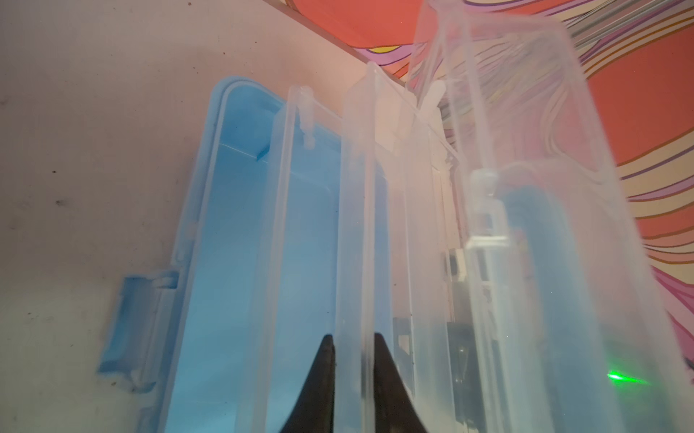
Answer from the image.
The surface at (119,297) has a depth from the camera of 146 millimetres.
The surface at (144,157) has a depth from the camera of 168 millimetres.
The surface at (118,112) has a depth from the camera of 163 millimetres.
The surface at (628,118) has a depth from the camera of 396 millimetres.
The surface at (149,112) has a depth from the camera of 175 millimetres.
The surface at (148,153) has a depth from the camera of 170 millimetres.
